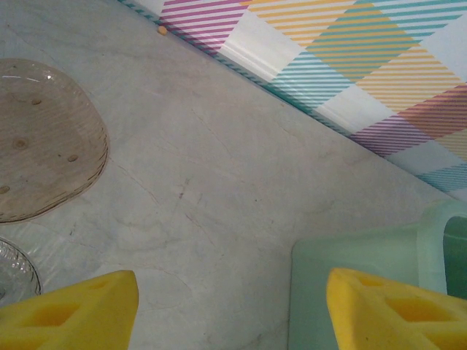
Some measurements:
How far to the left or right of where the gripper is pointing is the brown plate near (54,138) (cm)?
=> Something like 17.4 cm to the left.
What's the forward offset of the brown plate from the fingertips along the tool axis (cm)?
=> Looks like 20.2 cm.
